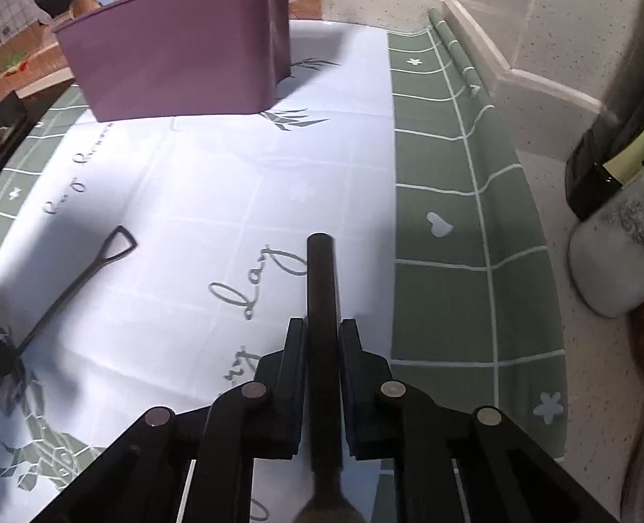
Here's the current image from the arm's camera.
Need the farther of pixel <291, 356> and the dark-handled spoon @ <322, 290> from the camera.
The dark-handled spoon @ <322, 290> is deeper.
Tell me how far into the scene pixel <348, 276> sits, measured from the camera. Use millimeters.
About 145 mm.
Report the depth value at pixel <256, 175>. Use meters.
The depth is 0.175 m.
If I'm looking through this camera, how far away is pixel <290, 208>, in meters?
Looks like 0.164 m.
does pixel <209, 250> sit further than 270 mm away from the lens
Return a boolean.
false
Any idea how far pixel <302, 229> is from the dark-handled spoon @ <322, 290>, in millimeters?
Best guess: 36 mm.
